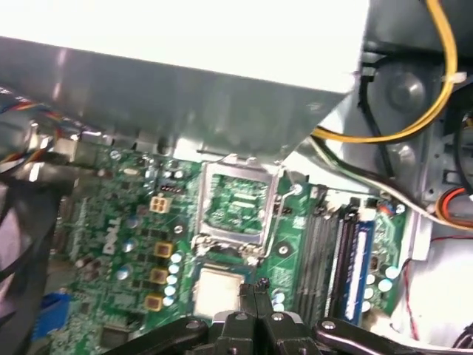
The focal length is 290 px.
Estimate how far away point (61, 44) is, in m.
0.071
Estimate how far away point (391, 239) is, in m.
0.203
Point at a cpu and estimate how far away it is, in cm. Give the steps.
Pixel: (216, 284)
Opposite edges: (212, 316), (223, 269)
Apparent size = √((223 - 212)² + (316 - 269)²) = 48 px
Physical size ≈ 3.3 cm
Distance = focal length · physical size / apparent size = 290 · 3.3 / 48 = 19.9 cm
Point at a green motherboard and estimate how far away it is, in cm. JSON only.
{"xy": [132, 222], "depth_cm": 20.8}
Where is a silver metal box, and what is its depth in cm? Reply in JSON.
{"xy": [185, 73], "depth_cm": 7.4}
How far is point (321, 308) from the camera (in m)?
0.198
